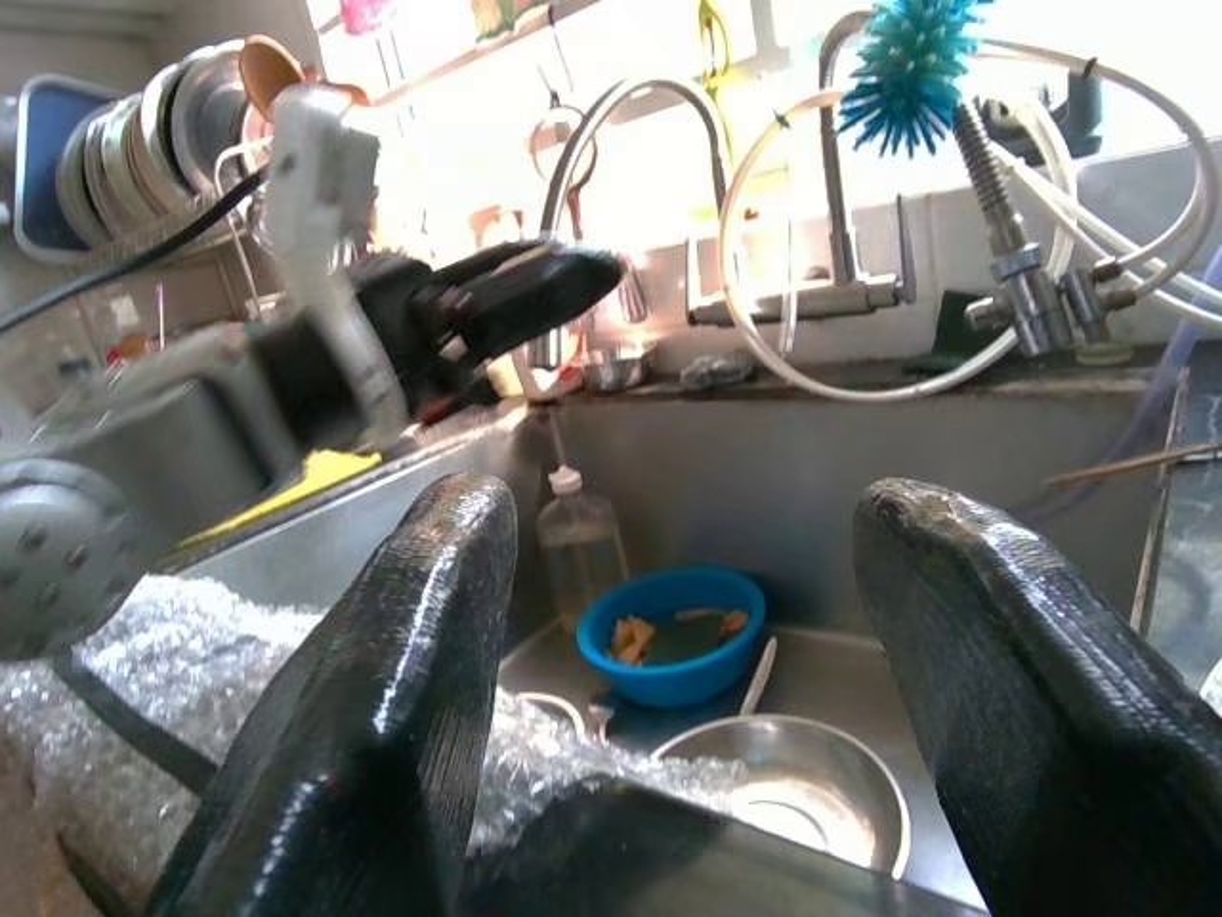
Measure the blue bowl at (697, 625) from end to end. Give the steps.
Actual span: about 15.4 cm
Endpoints: (601, 674), (760, 594)
Span in pixels = sqrt((760 - 601)^2 + (674 - 594)^2) = 178 px
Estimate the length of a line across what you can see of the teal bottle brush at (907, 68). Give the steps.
Actual span: about 5.0 cm
Endpoints: (862, 54), (955, 83)
Span in pixels = sqrt((955 - 862)^2 + (83 - 54)^2) = 97 px
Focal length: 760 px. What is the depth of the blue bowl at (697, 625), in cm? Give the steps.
Depth = focal length * actual span / span in pixels = 760 * 15.4 / 178 = 65.8 cm
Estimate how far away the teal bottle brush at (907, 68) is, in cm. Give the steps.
Depth = focal length * actual span / span in pixels = 760 * 5.0 / 97 = 39.2 cm
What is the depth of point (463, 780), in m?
0.071
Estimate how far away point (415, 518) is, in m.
0.081
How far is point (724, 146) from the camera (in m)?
0.617
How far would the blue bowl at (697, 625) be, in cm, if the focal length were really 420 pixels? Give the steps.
Depth = focal length * actual span / span in pixels = 420 * 15.4 / 178 = 36.3 cm
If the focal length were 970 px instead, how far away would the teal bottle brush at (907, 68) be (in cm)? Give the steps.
Depth = focal length * actual span / span in pixels = 970 * 5.0 / 97 = 50.0 cm
